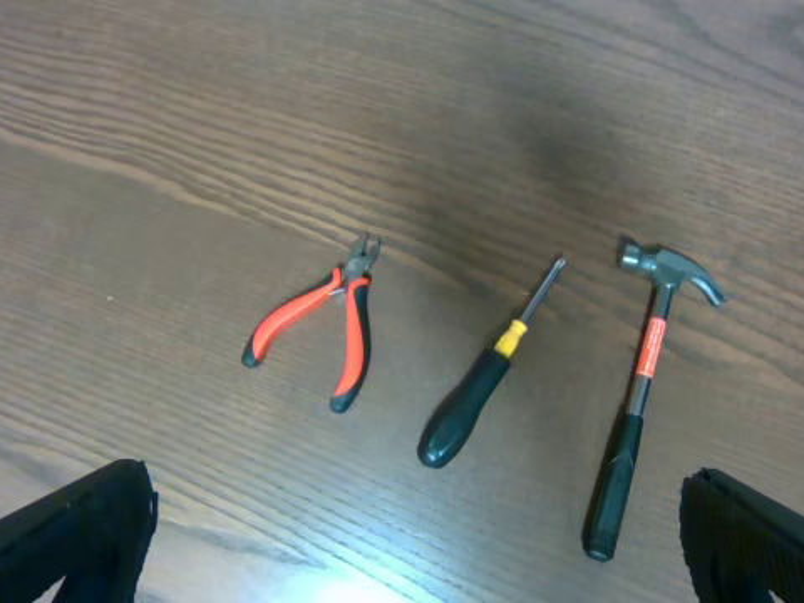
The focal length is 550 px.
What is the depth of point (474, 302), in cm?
34.2
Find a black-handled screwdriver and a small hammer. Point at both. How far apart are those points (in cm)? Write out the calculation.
Black-handled screwdriver: pixel (451, 426), depth ~ 31.3 cm
Small hammer: pixel (670, 268), depth ~ 33.1 cm
Offset in the image plane ~ 16.3 cm
Depth offset = 33.1 - 31.3 = 1.8 cm
Straight-line distance = sqrt(offset in the image plane**2 + depth offset**2) = sqrt(16.3**2 + 1.8**2) = 16.4 cm
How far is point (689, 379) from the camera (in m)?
0.325
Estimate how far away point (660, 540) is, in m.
0.305
